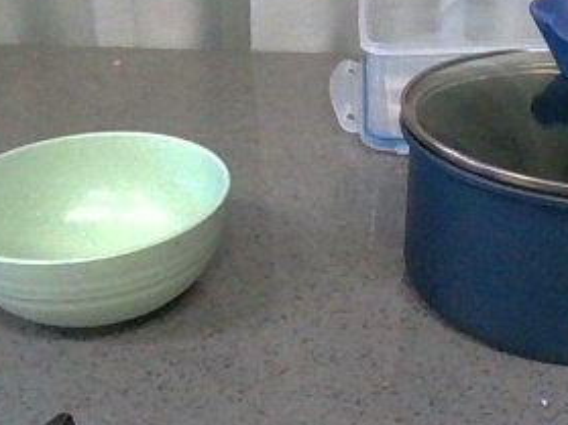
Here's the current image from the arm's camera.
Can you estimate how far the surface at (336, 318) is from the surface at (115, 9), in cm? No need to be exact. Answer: Roughly 48 cm.
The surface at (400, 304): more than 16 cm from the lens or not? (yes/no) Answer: Yes.
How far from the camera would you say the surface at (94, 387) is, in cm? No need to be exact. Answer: Roughly 35 cm.
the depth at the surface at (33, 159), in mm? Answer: Roughly 435 mm.
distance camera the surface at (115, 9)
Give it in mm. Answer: Roughly 761 mm.
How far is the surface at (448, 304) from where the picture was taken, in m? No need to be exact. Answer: Roughly 0.37 m.
